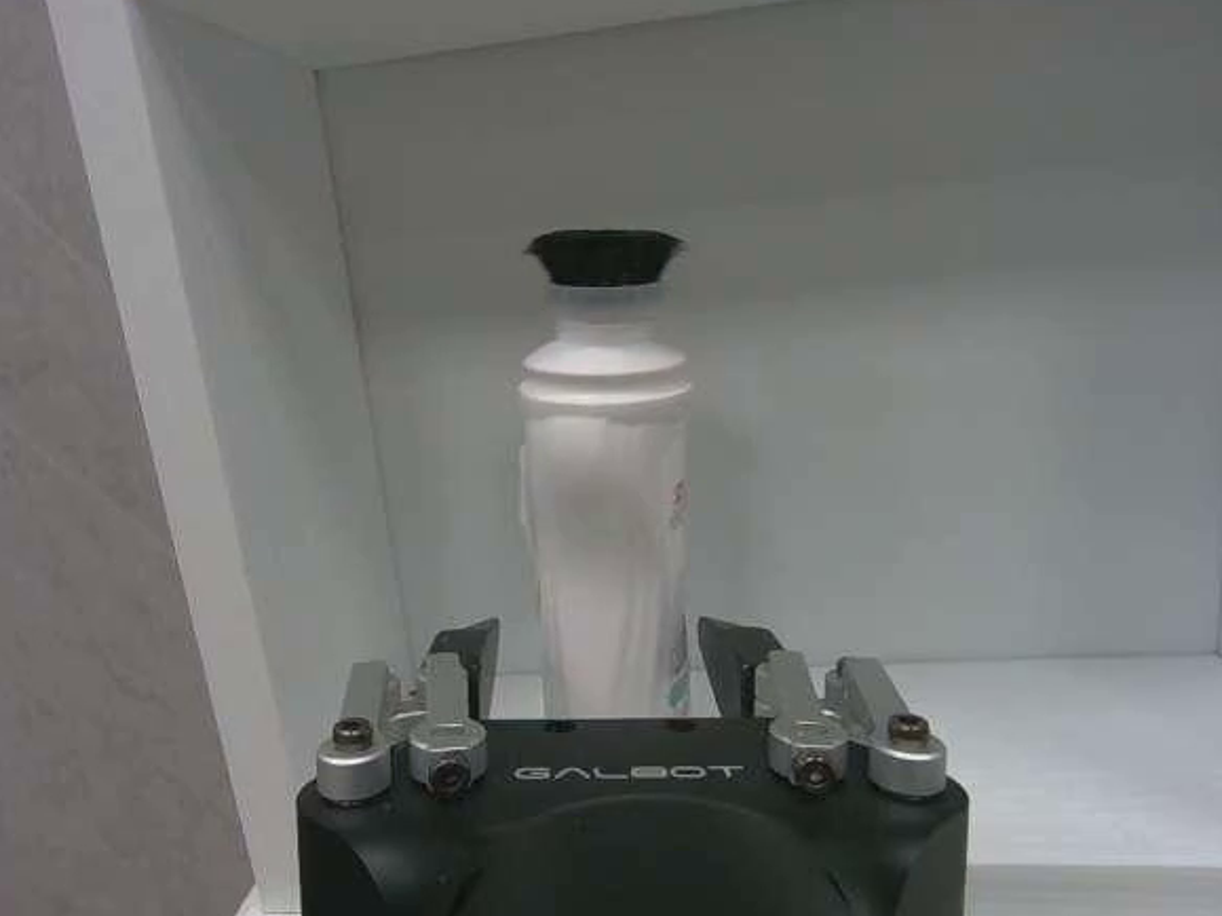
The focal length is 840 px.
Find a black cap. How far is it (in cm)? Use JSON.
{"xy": [577, 256], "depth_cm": 17.0}
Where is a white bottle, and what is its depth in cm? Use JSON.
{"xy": [604, 391], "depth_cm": 17.2}
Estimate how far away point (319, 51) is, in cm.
22.6
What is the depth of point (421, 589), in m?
0.285
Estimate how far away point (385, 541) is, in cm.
27.5
